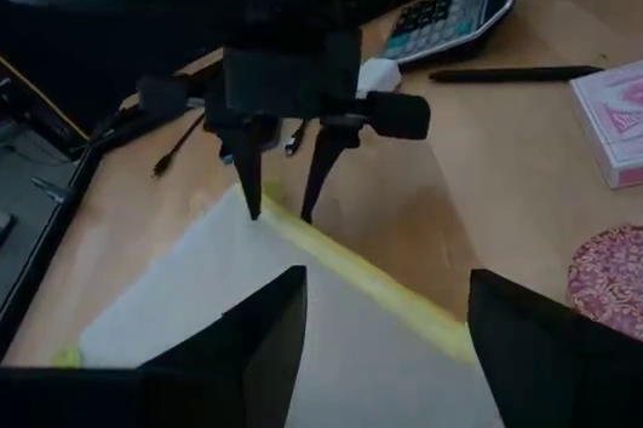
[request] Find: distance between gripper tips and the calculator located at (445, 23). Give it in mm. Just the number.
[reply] 372
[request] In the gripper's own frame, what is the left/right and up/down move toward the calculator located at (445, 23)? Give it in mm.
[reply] 94 to the right, 103 up
